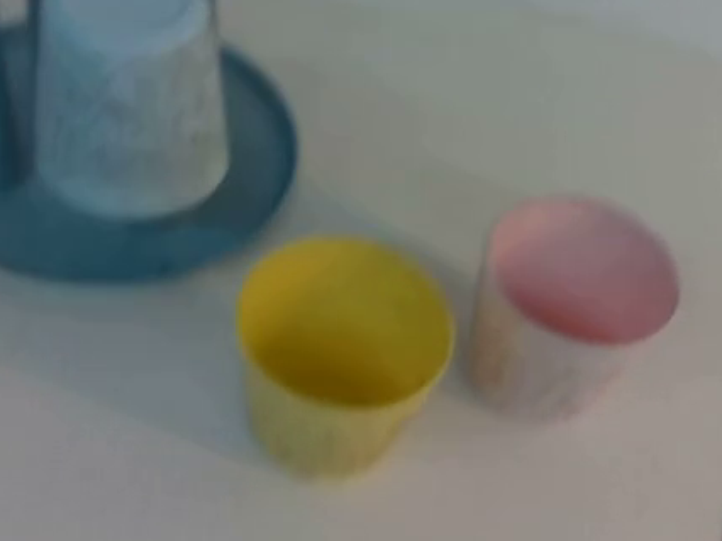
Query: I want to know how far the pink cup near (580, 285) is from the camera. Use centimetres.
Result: approximately 49.2 centimetres
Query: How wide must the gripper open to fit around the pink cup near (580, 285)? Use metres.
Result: approximately 0.080 metres
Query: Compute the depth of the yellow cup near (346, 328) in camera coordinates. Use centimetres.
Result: approximately 45.6 centimetres
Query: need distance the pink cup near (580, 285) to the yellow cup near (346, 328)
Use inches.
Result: approximately 4.6 inches
